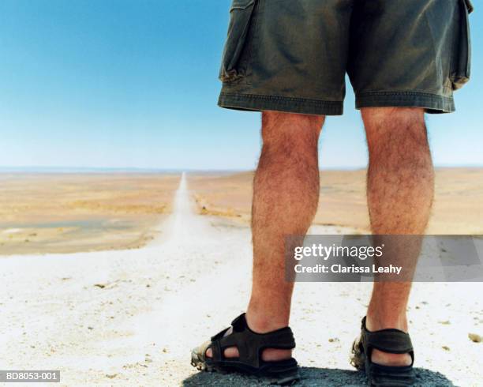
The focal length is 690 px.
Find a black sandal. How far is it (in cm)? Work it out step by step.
Position in the image: (248, 353)
Endpoints: (193, 349), (296, 360)
Apparent size = sqrt((296 - 193)^2 + (360 - 349)^2) = 104 px
Real size ≈ 20.0 cm
Distance from the camera = focal length * real size / apparent size = 690 * 20.0 / 104 = 132.7 cm
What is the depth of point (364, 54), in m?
1.315
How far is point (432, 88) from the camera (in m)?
1.294
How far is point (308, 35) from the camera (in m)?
1.278
